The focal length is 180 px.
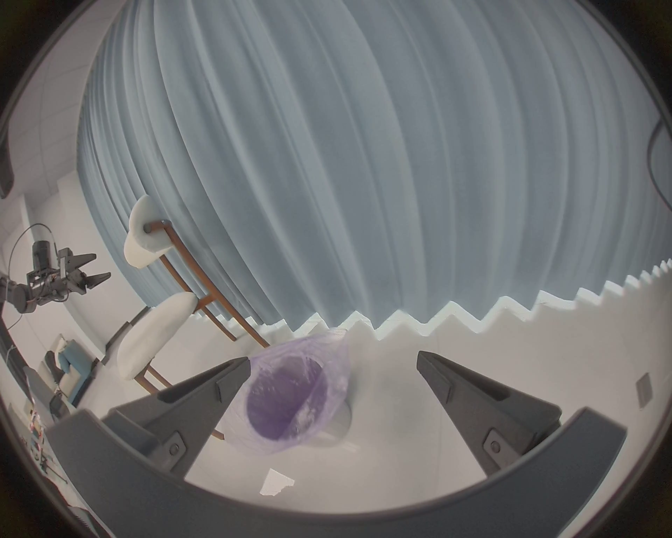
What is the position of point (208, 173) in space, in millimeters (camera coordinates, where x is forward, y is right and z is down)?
(476, -415, -311)

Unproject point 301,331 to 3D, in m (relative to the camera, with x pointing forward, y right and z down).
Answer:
(0.831, -0.160, 0.297)

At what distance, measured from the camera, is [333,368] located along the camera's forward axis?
360 millimetres

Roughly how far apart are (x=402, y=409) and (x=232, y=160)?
93.5cm

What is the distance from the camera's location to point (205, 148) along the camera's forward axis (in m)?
0.440

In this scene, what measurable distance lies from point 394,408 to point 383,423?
0.182 feet

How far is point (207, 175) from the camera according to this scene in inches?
18.72

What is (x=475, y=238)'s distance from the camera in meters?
0.434

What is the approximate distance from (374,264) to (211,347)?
1.119 metres

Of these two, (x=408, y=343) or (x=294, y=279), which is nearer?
(x=408, y=343)

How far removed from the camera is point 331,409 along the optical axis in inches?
11.62

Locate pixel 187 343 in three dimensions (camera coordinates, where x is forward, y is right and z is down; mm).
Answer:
(1089, -1139, 570)

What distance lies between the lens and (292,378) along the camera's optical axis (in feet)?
1.490

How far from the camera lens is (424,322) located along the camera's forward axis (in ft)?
2.049

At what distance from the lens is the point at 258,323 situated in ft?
3.034

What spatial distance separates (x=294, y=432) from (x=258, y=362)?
22.0 cm

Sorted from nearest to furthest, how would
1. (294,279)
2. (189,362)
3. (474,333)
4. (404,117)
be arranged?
(404,117) < (474,333) < (294,279) < (189,362)

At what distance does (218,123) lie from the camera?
1.406 feet

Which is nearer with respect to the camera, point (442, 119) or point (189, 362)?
point (442, 119)

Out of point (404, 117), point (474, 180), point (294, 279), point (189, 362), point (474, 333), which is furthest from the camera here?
point (189, 362)

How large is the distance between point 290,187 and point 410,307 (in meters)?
0.580

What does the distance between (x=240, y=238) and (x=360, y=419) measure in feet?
2.302

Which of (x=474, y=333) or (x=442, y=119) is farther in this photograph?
(x=474, y=333)
